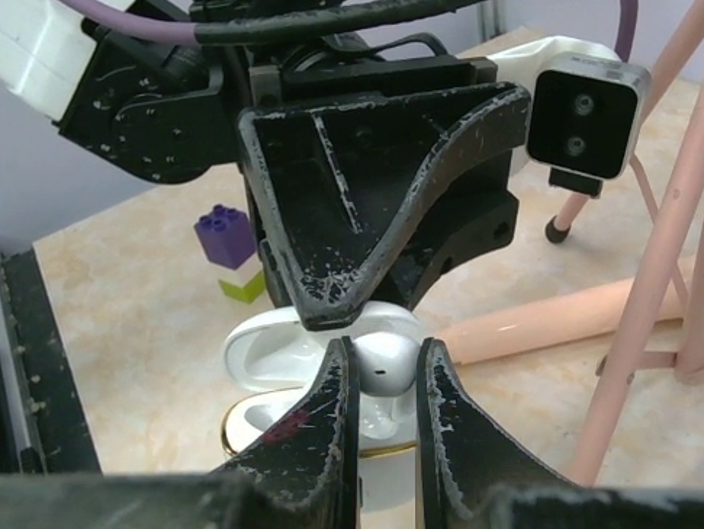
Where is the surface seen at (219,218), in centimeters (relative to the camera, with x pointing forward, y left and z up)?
(52.9, 10.7, 3.7)

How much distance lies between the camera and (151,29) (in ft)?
0.83

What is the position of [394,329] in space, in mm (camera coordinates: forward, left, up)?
(160, -11, -17)

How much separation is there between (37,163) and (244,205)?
0.25 metres

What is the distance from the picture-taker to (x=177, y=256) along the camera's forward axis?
637 mm

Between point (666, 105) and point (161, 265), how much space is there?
56.0 cm

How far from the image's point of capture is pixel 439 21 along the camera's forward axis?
89.4 centimetres

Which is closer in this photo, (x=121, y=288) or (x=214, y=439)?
(x=214, y=439)

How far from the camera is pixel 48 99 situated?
286 millimetres

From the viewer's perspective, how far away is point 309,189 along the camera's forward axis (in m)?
0.19

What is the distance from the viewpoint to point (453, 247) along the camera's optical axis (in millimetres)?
226

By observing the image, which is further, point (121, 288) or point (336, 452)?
point (121, 288)

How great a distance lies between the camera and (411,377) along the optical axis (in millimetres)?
135

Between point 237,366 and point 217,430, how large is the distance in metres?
0.32

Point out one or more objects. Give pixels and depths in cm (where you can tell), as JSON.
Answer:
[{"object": "charging case", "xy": [264, 340], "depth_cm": 15.9}, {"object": "small white earbud", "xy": [385, 362]}, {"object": "pink rod", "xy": [581, 321], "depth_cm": 42.7}, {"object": "purple-and-yellow cube", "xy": [228, 239], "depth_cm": 52.4}]

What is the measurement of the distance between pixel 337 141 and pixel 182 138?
0.11 metres

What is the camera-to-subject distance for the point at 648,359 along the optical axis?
0.34 meters

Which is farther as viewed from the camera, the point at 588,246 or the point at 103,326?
the point at 103,326
